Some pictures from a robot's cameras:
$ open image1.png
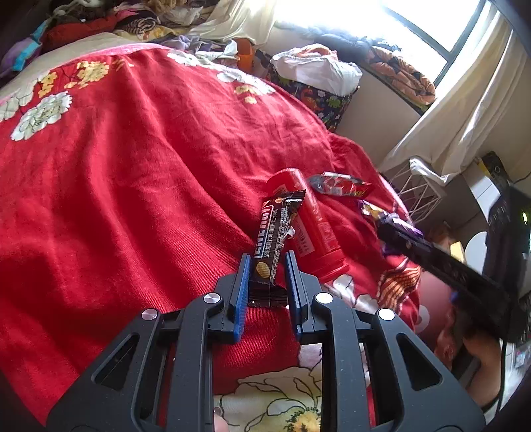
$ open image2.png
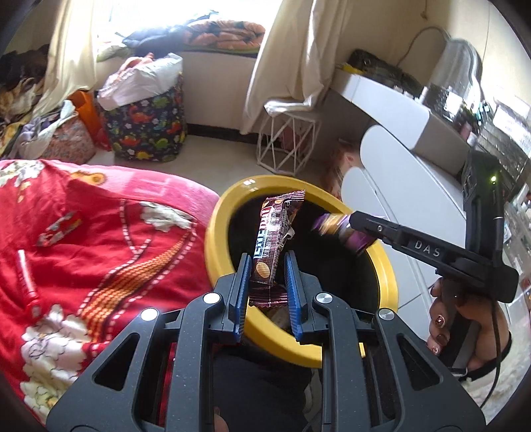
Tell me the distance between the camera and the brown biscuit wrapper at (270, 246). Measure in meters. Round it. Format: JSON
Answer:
{"estimate_m": 0.12}
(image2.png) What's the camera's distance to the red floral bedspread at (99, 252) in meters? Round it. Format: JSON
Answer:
{"estimate_m": 0.19}
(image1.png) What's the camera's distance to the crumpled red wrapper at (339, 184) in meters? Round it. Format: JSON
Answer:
{"estimate_m": 0.22}
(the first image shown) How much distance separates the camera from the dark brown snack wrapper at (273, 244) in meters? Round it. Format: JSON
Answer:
{"estimate_m": 0.11}
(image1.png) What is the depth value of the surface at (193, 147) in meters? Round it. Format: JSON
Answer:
{"estimate_m": 0.16}
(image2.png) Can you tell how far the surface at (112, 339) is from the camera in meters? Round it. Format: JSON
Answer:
{"estimate_m": 0.13}
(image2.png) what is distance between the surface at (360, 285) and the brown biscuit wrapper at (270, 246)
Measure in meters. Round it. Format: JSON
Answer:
{"estimate_m": 0.25}
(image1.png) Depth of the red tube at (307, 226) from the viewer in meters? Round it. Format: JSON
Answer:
{"estimate_m": 0.14}
